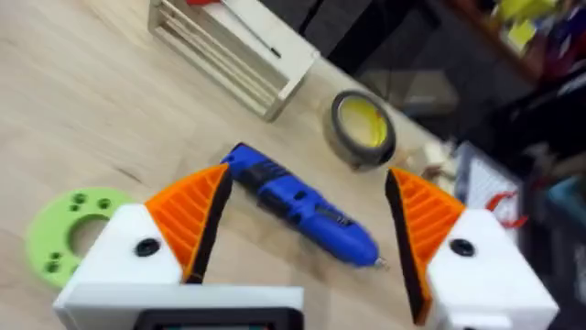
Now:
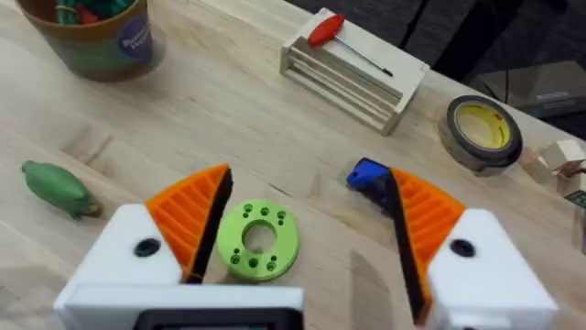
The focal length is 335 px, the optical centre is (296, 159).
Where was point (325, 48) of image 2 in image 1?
[207, 10]
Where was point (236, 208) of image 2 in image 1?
[60, 199]
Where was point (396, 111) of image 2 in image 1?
[281, 96]
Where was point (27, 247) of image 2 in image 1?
out of view
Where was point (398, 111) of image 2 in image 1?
[283, 96]
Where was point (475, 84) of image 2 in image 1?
[363, 79]
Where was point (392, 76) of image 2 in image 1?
[280, 57]
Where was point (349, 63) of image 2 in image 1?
[233, 33]
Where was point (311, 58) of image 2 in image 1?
[190, 20]
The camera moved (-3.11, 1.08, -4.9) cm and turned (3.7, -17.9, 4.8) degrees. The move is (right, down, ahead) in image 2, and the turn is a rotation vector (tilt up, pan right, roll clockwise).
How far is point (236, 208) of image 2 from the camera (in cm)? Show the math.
In image 1: (60, 199)
Lens distortion: small
Corrected for the turn = (60, 199) rotated by (-3.7, 17.9, -4.8) degrees = (194, 227)
Shift in x = 194 - 236 = -42 px
Pixels from centre = 194 - 296 = -102 px
Depth = (focal length * move right - pixels from centre * move ahead) / shift = (335 * (-3.11) - (-102) * (-4.9)) / (-42) = (-1041.85 - 499.8) / (-42) = -1541.65 / (-42) = 36.7 cm
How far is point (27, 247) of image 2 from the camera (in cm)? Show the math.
In image 1: out of view, so can't triangulate
Depth: about 34.5 cm
